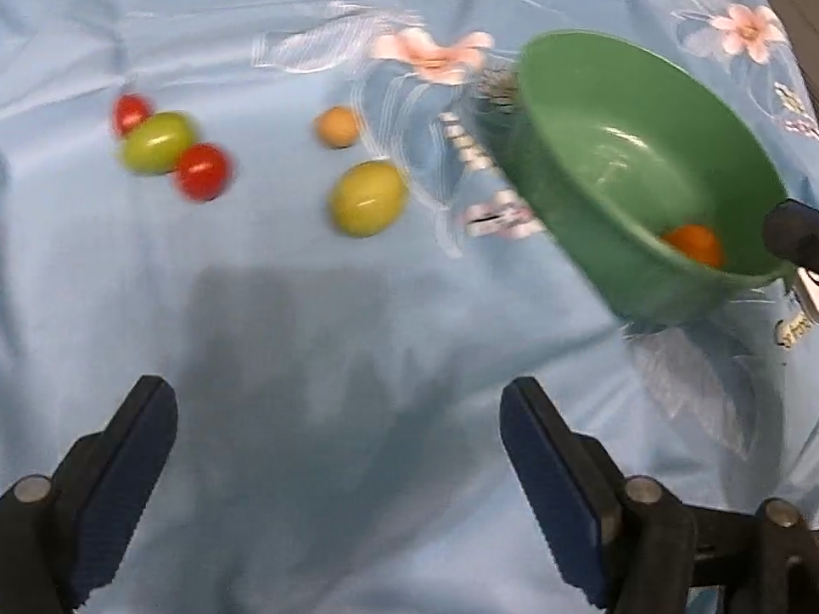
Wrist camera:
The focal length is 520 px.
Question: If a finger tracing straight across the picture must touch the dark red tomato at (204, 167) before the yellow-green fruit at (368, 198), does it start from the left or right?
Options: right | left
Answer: left

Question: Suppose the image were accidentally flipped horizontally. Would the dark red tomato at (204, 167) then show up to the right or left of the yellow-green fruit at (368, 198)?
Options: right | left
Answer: right

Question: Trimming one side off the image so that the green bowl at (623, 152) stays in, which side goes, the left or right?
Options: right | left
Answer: left

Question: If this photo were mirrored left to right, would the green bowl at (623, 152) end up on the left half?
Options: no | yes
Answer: yes

